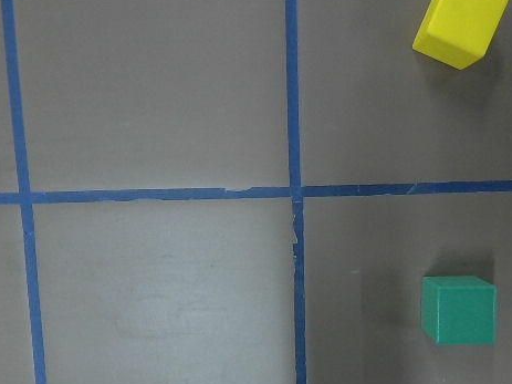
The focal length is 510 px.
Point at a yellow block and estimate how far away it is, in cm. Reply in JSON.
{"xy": [459, 24], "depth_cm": 38.9}
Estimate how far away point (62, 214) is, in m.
0.454
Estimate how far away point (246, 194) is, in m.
0.455
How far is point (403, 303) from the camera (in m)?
0.471
